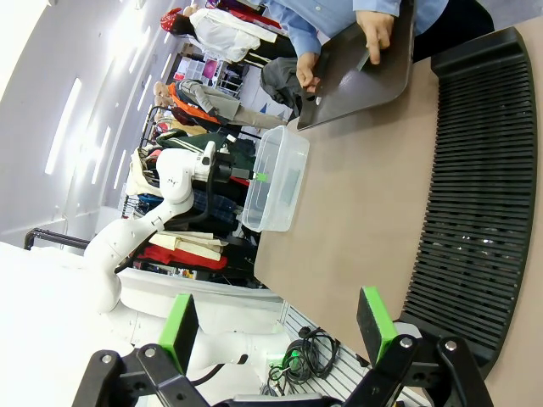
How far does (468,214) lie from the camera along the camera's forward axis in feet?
1.179

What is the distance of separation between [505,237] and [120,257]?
34.89 inches

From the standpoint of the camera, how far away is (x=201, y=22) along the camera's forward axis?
2112 mm

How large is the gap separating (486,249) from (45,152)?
3.546m

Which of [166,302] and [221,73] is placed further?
[221,73]

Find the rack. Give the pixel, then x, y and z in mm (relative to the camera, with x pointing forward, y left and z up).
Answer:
(484, 186), at (341, -286, 31)

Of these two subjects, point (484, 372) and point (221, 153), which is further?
point (221, 153)

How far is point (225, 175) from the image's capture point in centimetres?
91.6

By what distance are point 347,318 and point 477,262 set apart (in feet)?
1.040

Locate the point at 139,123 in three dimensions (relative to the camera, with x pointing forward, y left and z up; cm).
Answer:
(719.6, 341.6, 222.1)

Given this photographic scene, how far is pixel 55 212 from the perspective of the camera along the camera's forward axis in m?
3.249

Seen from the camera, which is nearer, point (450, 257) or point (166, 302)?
point (450, 257)

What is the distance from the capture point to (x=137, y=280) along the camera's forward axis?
1.995 m

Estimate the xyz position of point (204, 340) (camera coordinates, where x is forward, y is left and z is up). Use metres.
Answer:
(0.886, 0.210, -0.412)

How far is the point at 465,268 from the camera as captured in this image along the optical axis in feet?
1.131

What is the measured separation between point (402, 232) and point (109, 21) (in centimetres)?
444.4

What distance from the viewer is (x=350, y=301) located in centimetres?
58.5

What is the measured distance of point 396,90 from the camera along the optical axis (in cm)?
48.4
